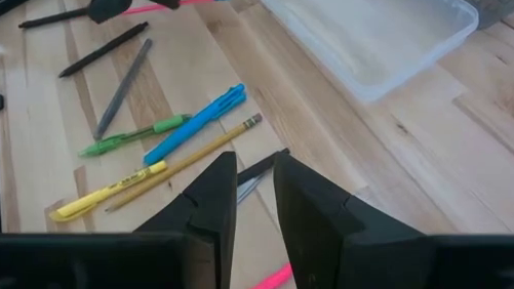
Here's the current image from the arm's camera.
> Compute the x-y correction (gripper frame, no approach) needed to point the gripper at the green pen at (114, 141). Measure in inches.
5.3in to the left / 4.6in down
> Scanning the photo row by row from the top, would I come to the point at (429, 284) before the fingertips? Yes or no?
No
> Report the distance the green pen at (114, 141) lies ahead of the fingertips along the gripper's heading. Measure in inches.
9.8in
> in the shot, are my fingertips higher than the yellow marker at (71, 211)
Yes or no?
Yes
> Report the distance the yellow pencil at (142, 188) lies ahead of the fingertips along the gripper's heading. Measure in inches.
7.9in
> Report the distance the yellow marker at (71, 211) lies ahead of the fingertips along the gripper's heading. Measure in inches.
7.7in
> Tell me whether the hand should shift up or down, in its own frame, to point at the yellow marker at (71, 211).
Down
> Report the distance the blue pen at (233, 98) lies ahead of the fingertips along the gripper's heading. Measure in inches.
9.8in
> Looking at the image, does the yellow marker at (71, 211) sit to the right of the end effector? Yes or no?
No
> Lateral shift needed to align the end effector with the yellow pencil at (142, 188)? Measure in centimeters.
9.4cm to the left
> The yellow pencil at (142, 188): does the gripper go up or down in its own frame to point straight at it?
Down
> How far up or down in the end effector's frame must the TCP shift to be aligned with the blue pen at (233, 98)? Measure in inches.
2.5in down
